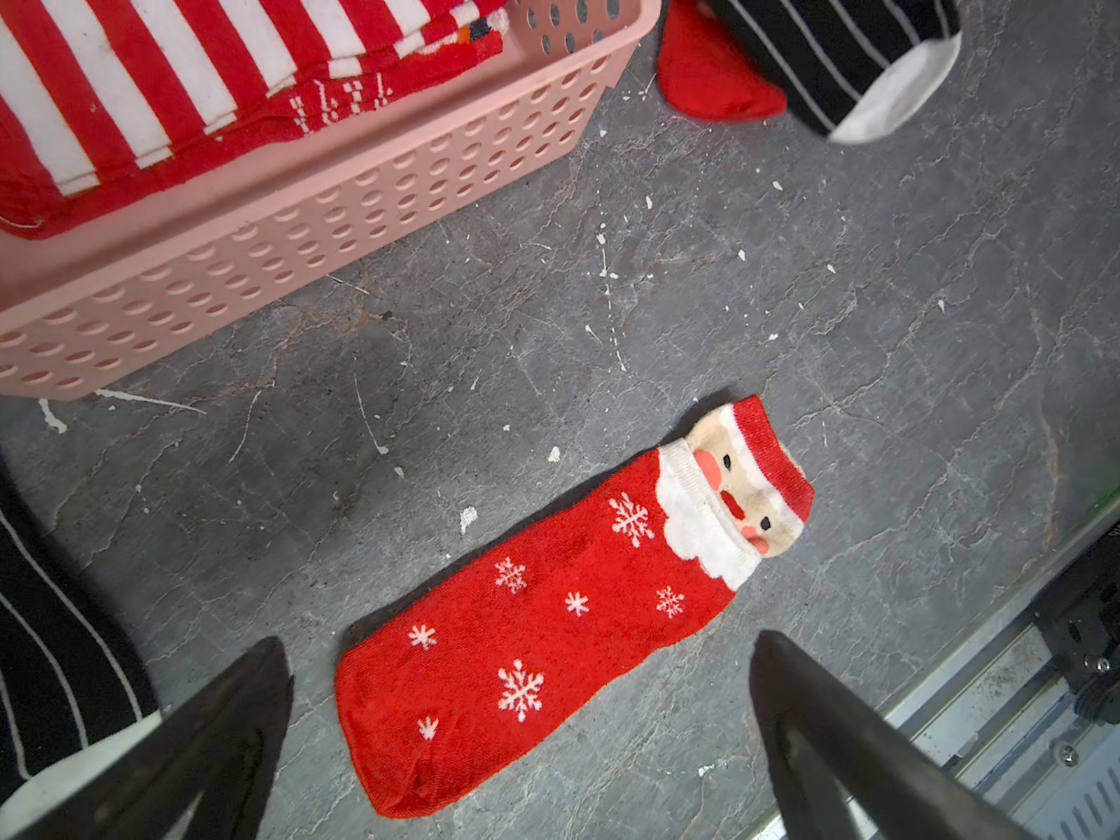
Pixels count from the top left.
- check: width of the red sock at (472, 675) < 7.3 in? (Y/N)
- Y
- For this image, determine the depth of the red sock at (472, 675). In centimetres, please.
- roughly 21.1 cm
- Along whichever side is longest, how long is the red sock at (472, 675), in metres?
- roughly 0.245 m
